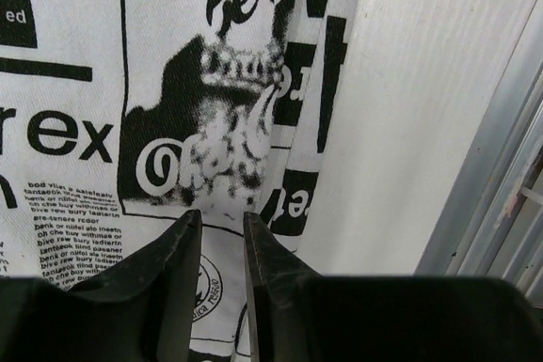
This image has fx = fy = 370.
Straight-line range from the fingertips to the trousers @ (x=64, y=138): 0.07 meters.
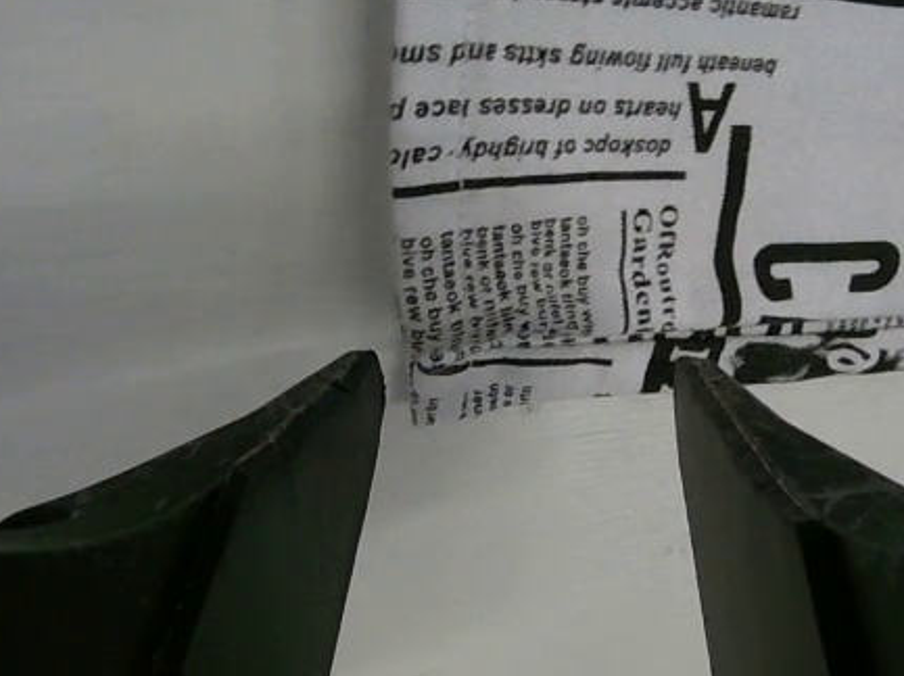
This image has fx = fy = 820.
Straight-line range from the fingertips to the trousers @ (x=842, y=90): 0.09 meters.
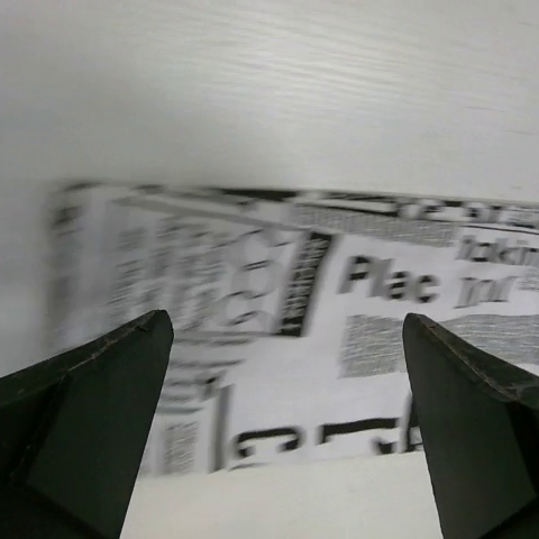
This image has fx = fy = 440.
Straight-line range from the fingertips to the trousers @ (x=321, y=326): 0.08 meters.
